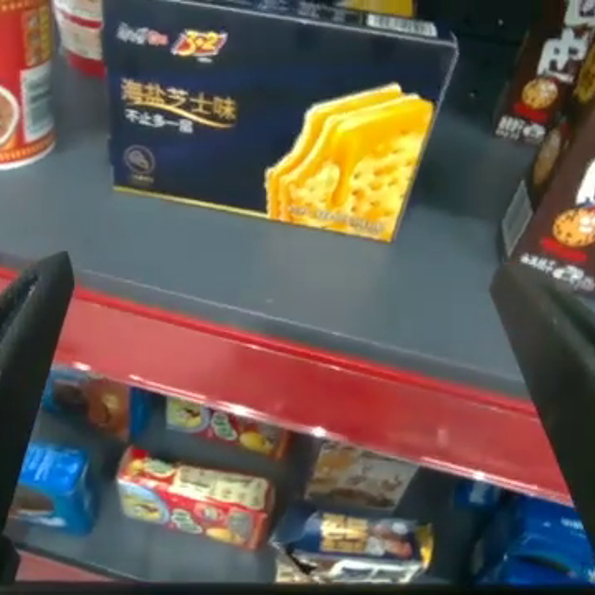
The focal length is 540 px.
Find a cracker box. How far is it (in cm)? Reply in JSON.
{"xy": [273, 124], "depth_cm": 26.3}
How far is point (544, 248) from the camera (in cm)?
27.0
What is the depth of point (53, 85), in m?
0.394
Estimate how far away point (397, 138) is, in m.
0.255
